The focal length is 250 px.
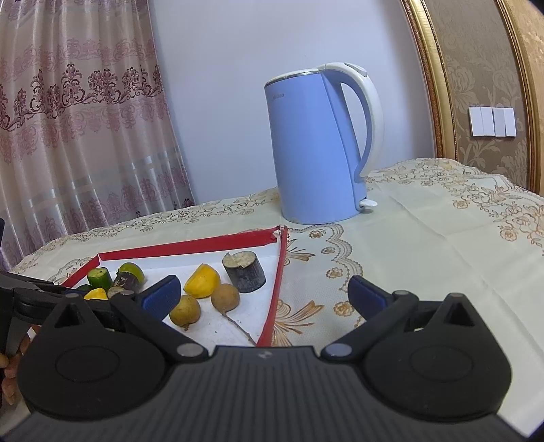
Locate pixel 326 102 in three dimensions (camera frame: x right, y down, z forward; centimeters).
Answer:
(8.8, -15.9, 32.4)

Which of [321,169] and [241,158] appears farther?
[241,158]

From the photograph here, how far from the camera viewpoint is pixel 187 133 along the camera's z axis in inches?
50.63

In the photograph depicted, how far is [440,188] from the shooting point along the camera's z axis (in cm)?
38.2

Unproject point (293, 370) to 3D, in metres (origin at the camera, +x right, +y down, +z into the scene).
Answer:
(0.007, 0.035, 0.050)

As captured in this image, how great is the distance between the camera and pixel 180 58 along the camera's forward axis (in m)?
1.114

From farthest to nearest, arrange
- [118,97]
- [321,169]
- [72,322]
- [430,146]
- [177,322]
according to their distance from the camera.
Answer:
[118,97], [430,146], [321,169], [177,322], [72,322]

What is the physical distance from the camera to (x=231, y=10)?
0.883 m

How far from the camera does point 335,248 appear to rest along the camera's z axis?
295 millimetres

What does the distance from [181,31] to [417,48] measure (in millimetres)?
1147

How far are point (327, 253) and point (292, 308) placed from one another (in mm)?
96

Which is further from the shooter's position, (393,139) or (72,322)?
(393,139)

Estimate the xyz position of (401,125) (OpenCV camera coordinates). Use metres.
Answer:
(0.485, -0.315, 0.762)

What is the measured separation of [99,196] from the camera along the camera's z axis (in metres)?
0.969

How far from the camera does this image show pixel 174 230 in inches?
19.37

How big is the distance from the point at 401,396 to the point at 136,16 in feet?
5.733

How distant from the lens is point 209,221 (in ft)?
1.639

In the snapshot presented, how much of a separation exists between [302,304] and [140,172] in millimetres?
1242

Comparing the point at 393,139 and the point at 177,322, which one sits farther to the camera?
the point at 393,139

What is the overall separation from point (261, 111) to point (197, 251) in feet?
2.910

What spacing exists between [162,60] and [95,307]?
1514mm

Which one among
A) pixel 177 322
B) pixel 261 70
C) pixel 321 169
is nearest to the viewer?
pixel 177 322

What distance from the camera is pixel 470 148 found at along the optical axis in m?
0.562
